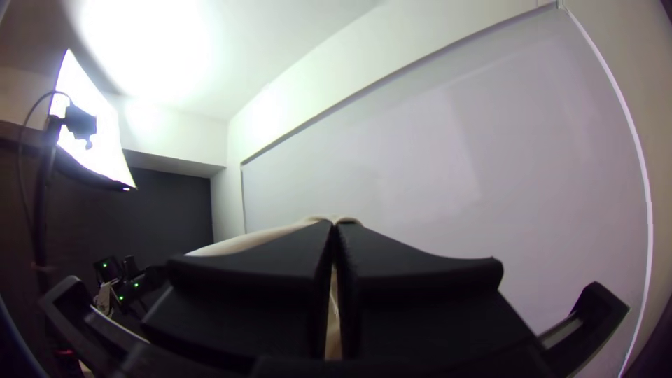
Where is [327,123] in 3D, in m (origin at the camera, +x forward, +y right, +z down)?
(1.023, -0.037, -0.157)

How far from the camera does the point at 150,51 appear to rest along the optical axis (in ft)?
3.12

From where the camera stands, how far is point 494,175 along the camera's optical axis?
23.30 inches

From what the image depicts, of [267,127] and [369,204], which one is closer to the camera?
[369,204]

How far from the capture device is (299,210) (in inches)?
41.25

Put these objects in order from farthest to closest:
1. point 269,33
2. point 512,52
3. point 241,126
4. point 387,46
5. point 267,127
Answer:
point 241,126, point 267,127, point 269,33, point 387,46, point 512,52

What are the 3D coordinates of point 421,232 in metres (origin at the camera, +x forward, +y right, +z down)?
(0.707, 0.267, 0.227)

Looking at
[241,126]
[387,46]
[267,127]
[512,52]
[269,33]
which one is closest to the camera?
[512,52]

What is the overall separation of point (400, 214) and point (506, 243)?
0.36 m

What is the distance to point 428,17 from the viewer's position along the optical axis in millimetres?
782

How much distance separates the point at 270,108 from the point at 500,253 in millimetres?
1308

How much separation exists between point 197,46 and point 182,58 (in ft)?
0.46

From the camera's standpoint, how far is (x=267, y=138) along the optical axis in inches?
51.73

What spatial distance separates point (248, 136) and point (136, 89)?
3.049ft

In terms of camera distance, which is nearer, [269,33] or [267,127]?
[269,33]

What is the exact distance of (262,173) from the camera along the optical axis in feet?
4.16

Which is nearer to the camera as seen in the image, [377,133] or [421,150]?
[421,150]

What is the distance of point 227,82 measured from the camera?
137.7 centimetres

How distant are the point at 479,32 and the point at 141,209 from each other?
7.474 feet

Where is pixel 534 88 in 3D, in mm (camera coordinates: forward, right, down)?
(528, 609, -221)

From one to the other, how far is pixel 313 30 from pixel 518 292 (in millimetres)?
1408

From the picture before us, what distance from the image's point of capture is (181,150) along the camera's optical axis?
1.50m

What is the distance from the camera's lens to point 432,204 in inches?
27.52
